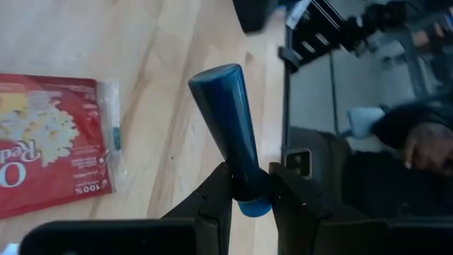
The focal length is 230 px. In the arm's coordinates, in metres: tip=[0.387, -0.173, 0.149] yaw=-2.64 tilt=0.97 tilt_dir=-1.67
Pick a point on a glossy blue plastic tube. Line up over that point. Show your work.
Glossy blue plastic tube: at (230, 124)
Where the gripper would land: (140, 197)
Error right in the picture ≈ -0.026 m, after correcting for the viewing angle (in raw pixels, the point is right of the landing spot)
Error up in the picture ≈ 0.010 m
Picture right, in the arm's axes = (cos(yaw), sin(yaw)) = (cos(-2.64), sin(-2.64)) = (-0.877, -0.481)
Picture up, in the arm's axes = (-sin(yaw), cos(yaw)) = (0.481, -0.877)
Move = error right · picture right + error up · picture up = -0.026 · (-0.877, -0.481) + 0.010 · (0.481, -0.877) = (0.028, 0.004) m
New position = tip + move = (0.387, -0.173) + (0.028, 0.004) = (0.415, -0.169) m
Length of the move = √(0.028² + 0.004²) = 0.028 m
Lined up before the move (within 0.02 m)? 0.028 ≥ 0.02, so no
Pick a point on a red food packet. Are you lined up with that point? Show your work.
Red food packet: at (42, 142)
Where the gripper would land: (140, 197)
Error right in the picture ≈ -0.083 m
Error up in the picture ≈ 0.033 m
Picture right, in the arm's axes = (cos(yaw), sin(yaw)) = (cos(-2.64), sin(-2.64)) = (-0.877, -0.481)
Picture up, in the arm's axes = (-sin(yaw), cos(yaw)) = (0.481, -0.877)
Move = error right · picture right + error up · picture up = -0.083 · (-0.877, -0.481) + 0.033 · (0.481, -0.877) = (0.089, 0.011) m
New position = tip + move = (0.387, -0.173) + (0.089, 0.011) = (0.476, -0.162) m
Length of the move = √(0.089² + 0.011²) = 0.090 m
Lined up (within 0.02 m)? 0.090 ≥ 0.02, so no
